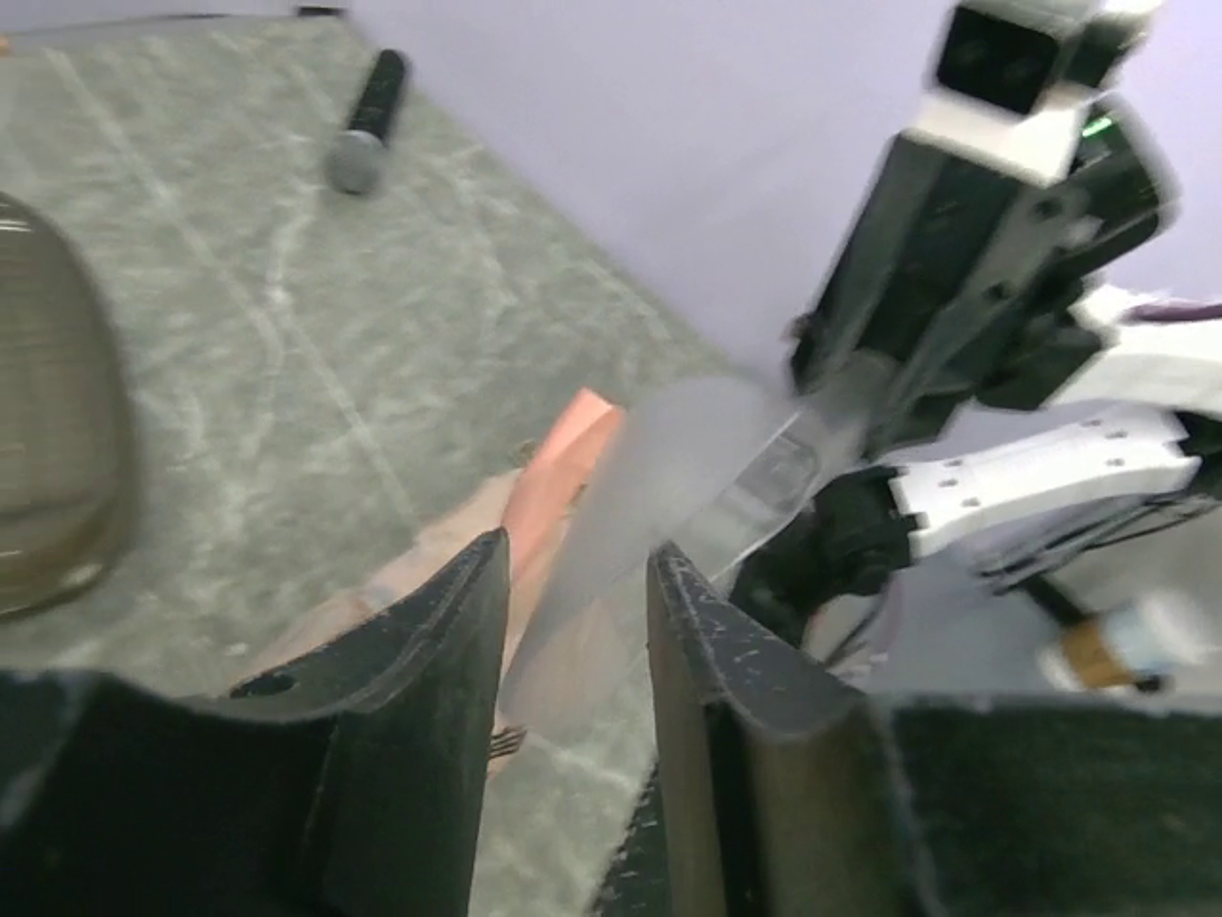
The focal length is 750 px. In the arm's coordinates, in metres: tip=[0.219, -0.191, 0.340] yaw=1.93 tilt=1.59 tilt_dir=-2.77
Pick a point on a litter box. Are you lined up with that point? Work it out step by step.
Litter box: pixel (48, 423)
Going straight down, the gripper lands at: (277, 876)
Offset right in the image: about -0.170 m
Offset up in the image: about 0.162 m
Image right, in the arm's axes = (cos(yaw), sin(yaw)) = (cos(1.93), sin(1.93)) = (-0.352, 0.936)
Image up, in the arm's axes = (-sin(yaw), cos(yaw)) = (-0.936, -0.352)
Move = offset right * image right + offset up * image up = -0.170 * (-0.352, 0.936) + 0.162 * (-0.936, -0.352) = (-0.092, -0.216) m
New position = tip + move = (0.219, -0.191) + (-0.092, -0.216) = (0.127, -0.407) m
Distance to move = sqrt((-0.092)^2 + (-0.216)^2) = 0.235 m
Lined up (within 0.02 m)? 0.235 >= 0.02, so no
